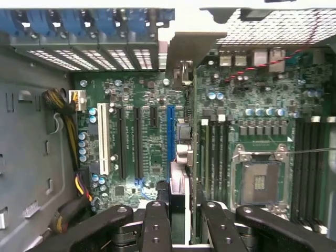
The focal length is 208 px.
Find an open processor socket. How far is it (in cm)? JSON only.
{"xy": [260, 181], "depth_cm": 26.7}
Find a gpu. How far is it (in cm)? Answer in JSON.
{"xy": [178, 185], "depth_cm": 12.6}
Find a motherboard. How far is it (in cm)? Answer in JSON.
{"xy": [149, 174], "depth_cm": 26.3}
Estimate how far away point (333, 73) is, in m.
0.258
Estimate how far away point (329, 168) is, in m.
0.268
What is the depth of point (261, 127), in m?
0.254
